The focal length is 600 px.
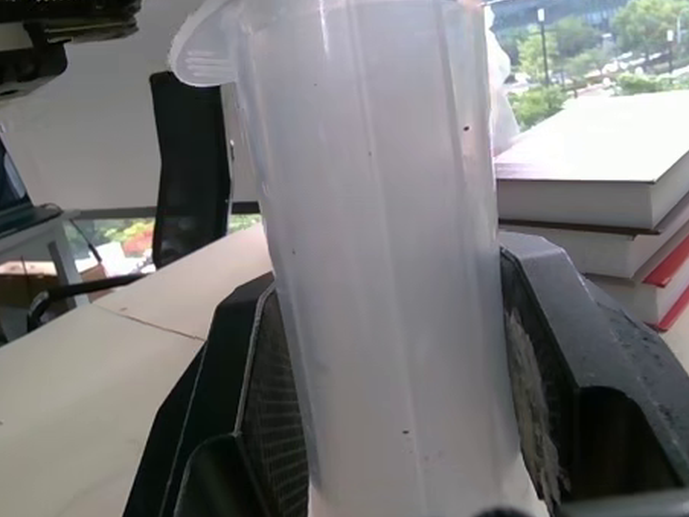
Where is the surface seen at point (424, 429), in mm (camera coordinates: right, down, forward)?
(11, 24, 87)

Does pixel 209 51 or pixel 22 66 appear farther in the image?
pixel 22 66

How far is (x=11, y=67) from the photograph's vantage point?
0.160 m

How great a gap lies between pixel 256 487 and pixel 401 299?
31 millimetres

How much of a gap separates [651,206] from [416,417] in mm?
329

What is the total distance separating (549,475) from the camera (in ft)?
0.237

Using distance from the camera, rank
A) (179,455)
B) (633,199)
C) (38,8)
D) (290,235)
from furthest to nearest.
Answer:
(633,199), (38,8), (290,235), (179,455)

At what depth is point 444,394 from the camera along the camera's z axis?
8.5 centimetres

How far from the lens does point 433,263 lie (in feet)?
0.264

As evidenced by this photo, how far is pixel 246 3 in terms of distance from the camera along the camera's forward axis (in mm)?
77

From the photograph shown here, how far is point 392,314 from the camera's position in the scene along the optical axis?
0.082 meters

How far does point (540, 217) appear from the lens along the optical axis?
1.382ft

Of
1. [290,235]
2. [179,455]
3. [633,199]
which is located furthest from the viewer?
[633,199]

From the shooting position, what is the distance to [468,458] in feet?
0.289

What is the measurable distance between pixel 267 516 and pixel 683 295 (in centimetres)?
43.7

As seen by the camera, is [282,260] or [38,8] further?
[38,8]

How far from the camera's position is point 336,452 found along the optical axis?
89 millimetres

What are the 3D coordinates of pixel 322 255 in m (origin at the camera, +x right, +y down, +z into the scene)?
(-0.003, 0.000, 0.081)

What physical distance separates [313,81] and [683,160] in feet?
1.253

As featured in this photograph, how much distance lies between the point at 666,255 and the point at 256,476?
409mm

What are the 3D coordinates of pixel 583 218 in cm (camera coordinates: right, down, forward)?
(15.7, -2.6, 39.8)

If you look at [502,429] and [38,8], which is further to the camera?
[38,8]

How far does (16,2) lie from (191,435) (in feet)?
0.476
